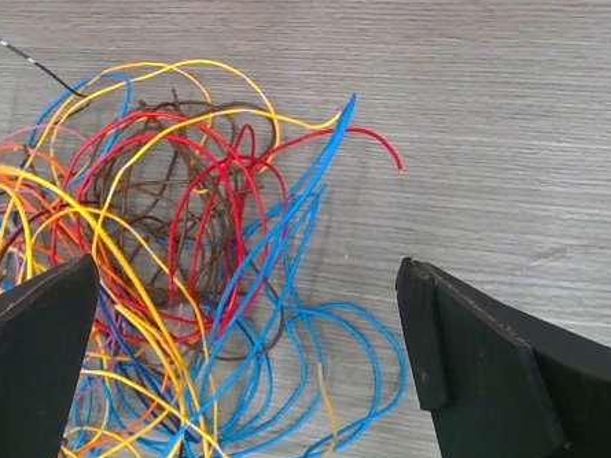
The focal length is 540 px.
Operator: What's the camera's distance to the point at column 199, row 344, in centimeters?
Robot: 27.7cm
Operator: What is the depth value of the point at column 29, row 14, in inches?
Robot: 12.2in
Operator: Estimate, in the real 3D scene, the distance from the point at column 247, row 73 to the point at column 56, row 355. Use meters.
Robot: 0.211m
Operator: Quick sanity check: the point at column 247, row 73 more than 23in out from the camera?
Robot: No
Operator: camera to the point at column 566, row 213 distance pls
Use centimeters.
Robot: 27.1cm
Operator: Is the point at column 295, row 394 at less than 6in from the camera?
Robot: No
